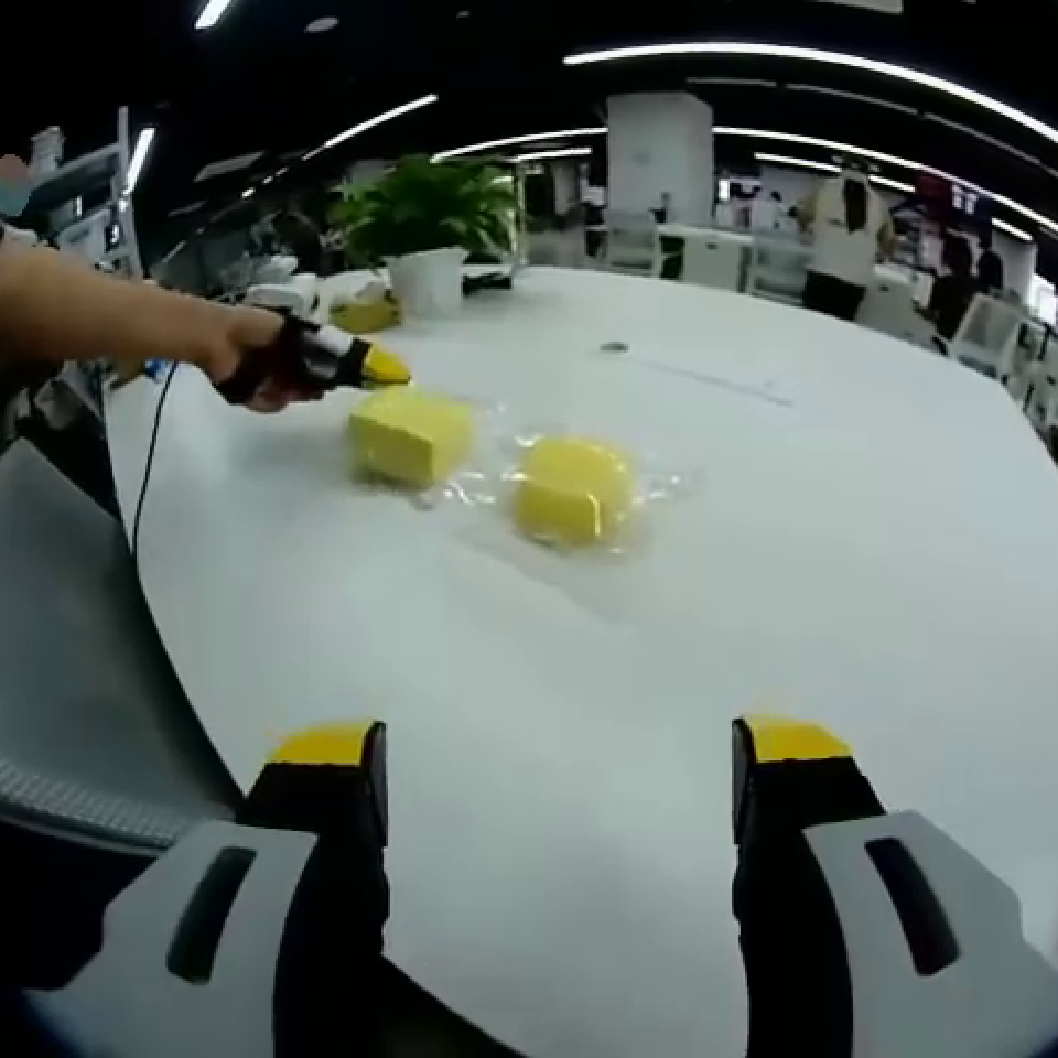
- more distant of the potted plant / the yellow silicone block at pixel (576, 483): potted plant
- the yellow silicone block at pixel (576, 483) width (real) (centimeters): 7.2
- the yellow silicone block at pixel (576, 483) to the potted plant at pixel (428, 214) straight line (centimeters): 68.3
